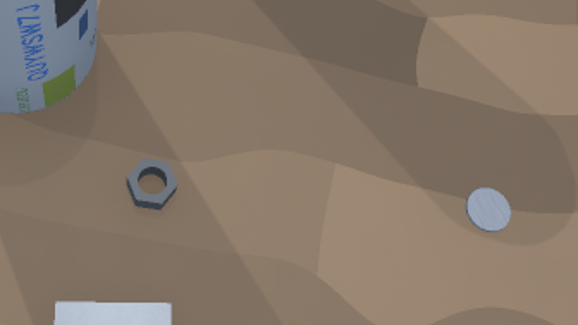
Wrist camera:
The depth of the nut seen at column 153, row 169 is 349mm.
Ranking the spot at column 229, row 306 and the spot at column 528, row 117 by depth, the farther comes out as the spot at column 528, row 117.
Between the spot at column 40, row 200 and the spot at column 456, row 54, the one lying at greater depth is the spot at column 456, row 54.
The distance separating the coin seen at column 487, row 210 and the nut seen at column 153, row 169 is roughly 154mm.
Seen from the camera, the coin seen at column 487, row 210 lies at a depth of 384mm.
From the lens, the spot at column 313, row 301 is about 352mm away.
